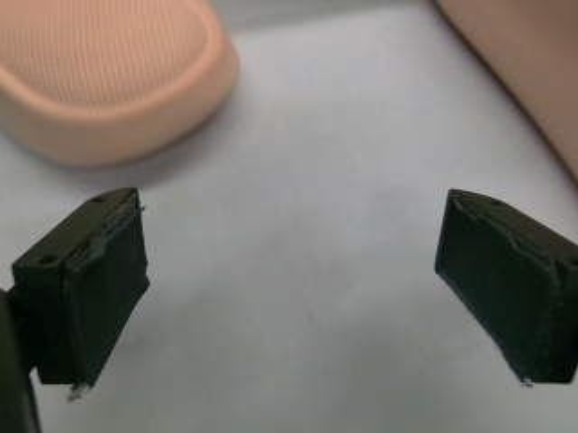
(1) How much distance separates the camera from pixel <363, 139>?
Solution: 15.5 cm
(2) Pixel <255, 181> — depth?
Solution: 14.1 cm
(3) Hey, which is nearer the camera, pixel <226, 300> or pixel <483, 94>?
Solution: pixel <226, 300>
(4) What's the camera's distance to pixel <24, 282>?
Solution: 6.4 cm
(5) Report the depth value at pixel <6, 136>.
Solution: 13.9 cm
